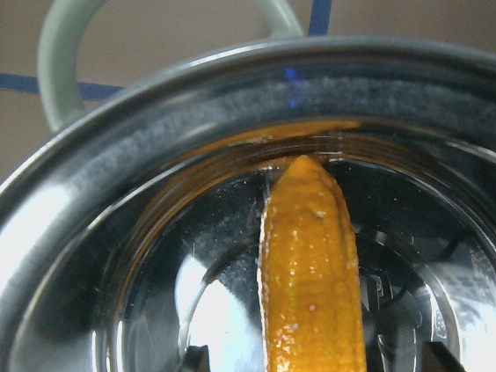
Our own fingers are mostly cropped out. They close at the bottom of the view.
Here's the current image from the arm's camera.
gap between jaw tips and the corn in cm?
About 3.4 cm straight-line.
